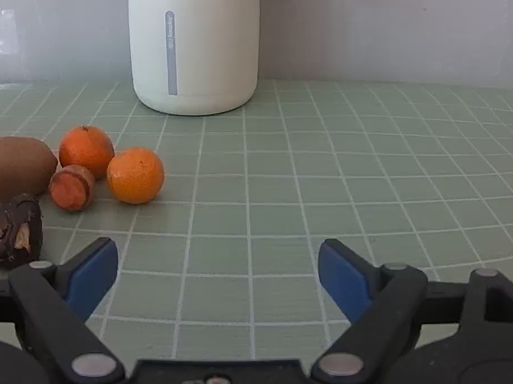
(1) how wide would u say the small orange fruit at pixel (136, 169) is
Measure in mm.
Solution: Around 38 mm, I'd say.
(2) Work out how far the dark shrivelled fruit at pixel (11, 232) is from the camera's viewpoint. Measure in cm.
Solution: It's roughly 21 cm from the lens.
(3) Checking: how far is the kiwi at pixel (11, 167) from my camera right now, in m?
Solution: Somewhere near 0.26 m.
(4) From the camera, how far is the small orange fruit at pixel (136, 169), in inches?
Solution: Somewhere near 11 in.
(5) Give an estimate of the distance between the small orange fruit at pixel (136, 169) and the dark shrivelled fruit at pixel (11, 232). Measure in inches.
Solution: About 4 in apart.
